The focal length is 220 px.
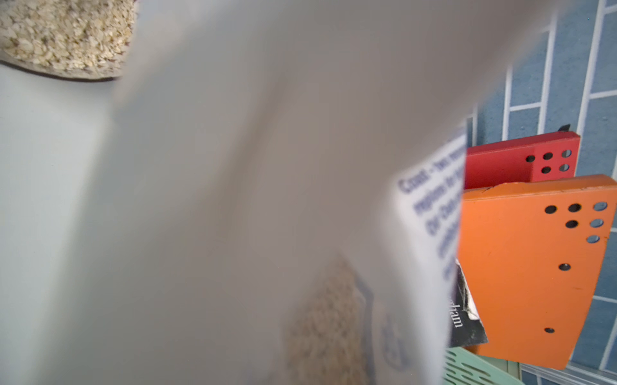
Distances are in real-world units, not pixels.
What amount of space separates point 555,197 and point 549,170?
8.2cm

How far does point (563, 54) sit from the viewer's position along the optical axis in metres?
0.279

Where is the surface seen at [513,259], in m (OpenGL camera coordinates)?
(0.199, -0.055, -0.213)

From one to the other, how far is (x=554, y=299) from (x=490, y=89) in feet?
0.908

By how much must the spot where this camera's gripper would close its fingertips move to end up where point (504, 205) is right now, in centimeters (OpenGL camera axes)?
(16.8, 4.6, -9.4)

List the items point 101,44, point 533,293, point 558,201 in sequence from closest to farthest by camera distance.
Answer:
1. point 101,44
2. point 558,201
3. point 533,293

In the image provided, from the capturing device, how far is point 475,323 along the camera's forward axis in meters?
0.174

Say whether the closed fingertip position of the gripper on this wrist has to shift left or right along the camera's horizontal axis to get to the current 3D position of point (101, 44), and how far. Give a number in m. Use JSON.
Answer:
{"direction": "left", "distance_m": 0.134}

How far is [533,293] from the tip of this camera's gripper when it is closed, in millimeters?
265

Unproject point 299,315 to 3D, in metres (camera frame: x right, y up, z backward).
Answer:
(-0.003, -0.028, -0.055)

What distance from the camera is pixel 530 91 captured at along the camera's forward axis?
30.6cm

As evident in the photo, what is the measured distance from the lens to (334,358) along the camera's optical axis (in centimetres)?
6.3

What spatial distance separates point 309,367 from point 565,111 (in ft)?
1.449

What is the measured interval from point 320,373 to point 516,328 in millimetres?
308

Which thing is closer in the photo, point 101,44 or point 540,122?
point 101,44

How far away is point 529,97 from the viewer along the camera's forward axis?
1.010 ft

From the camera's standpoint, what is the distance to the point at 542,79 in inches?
11.66

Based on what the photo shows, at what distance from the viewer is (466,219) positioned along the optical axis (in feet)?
0.672

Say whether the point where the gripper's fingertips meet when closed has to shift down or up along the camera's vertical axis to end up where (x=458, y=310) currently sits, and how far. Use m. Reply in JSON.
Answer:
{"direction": "down", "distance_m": 0.035}

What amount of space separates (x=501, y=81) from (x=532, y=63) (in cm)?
3.5

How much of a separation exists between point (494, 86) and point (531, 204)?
0.238 m

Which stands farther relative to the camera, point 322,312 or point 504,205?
point 504,205

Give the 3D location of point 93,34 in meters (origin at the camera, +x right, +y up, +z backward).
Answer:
(-0.136, 0.097, -0.136)

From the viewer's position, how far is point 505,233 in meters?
0.202

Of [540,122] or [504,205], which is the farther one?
[540,122]

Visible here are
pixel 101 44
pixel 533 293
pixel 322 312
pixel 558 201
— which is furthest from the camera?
pixel 533 293

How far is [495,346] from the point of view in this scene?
26.3 centimetres
